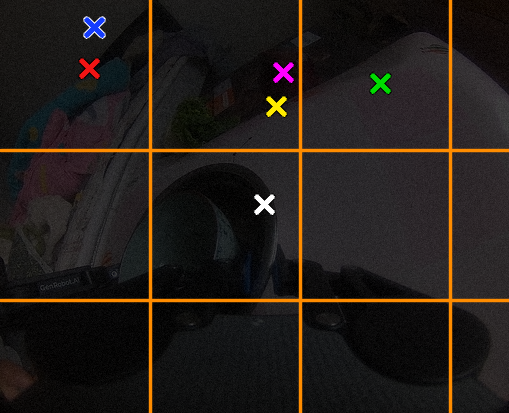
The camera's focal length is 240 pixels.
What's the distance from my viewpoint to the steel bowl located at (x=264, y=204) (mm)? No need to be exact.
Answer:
Estimated at 147 mm.
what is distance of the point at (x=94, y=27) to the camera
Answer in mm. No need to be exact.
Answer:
Its depth is about 1089 mm.
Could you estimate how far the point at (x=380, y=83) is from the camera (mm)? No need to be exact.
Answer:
211 mm, roughly.
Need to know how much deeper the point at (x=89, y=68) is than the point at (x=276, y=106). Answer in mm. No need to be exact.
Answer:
The point at (x=89, y=68) is 1016 mm farther back.
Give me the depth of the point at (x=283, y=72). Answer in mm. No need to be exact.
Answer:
Close to 321 mm.
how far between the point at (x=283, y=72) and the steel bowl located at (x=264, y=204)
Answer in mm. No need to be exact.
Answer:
That's roughly 259 mm.
